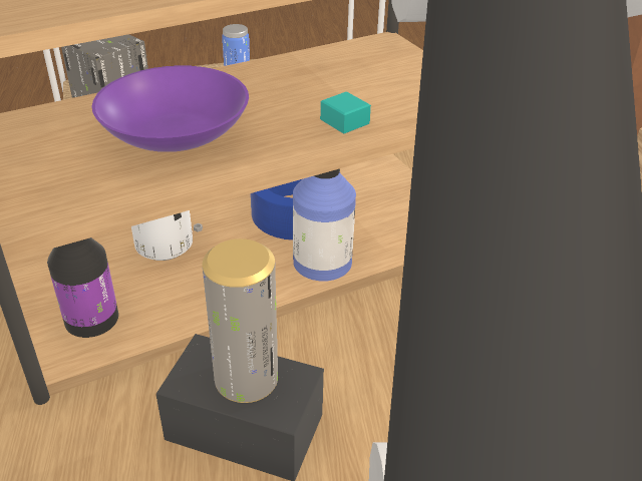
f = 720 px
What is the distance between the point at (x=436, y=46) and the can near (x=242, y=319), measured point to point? approximately 29.3 cm
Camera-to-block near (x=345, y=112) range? approximately 68.8 cm
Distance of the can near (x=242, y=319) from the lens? approximately 52.3 cm
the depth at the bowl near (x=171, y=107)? approximately 72.7 cm
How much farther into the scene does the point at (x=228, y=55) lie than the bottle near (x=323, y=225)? approximately 131.5 cm
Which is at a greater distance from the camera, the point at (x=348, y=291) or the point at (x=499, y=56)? the point at (x=348, y=291)
